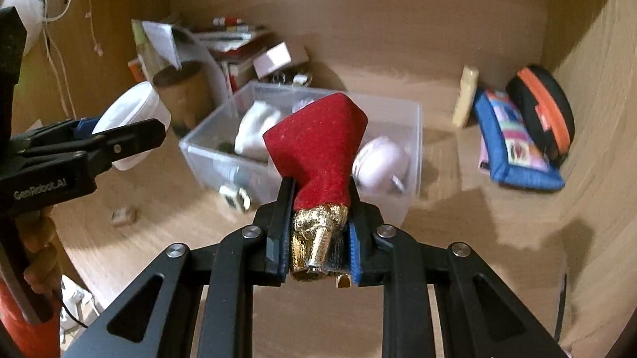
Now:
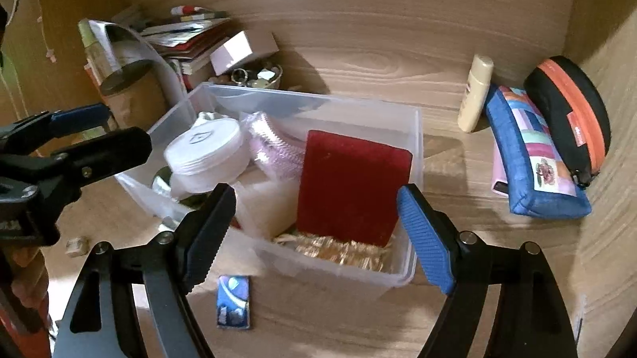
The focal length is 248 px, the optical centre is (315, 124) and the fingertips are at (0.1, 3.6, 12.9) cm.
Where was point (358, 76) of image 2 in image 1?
[373, 82]
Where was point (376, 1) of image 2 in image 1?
[389, 23]
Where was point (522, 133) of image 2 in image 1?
[499, 123]
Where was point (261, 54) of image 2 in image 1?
[295, 63]
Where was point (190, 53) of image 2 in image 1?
[239, 58]
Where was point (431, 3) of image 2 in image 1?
[432, 25]
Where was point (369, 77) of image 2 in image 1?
[381, 83]
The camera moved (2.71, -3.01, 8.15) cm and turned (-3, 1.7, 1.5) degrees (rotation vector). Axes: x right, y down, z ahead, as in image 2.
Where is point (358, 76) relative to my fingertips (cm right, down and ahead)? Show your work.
Match in image 1: (373, 82)
Lens distortion: small
Without the rotation = (373, 82) rotated by (3, -1.7, -1.5) degrees = (365, 67)
Parallax in y = 67 - 76 = -9 px, too small to triangulate
Depth by eye: about 34.8 cm
Right of the camera: about 6.3 cm
Down from the camera: about -6.9 cm
From the fingertips = (right, down, depth) - fingertips = (6.3, -6.9, 34.8) - (0.1, 3.6, 12.9) = (6.2, -10.5, 21.9) cm
Is that point where the fingertips would close? no
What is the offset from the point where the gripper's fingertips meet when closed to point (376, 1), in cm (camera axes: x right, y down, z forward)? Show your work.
Match in image 1: (389, 23)
Lens distortion: too large to triangulate
Depth by eye: about 27.6 cm
Right of the camera: about 7.8 cm
Down from the camera: about -15.4 cm
From the fingertips = (right, down, depth) - fingertips = (7.8, -15.4, 27.6) - (0.1, 3.6, 12.9) = (7.7, -19.0, 14.7) cm
Is that point where the fingertips would close? no
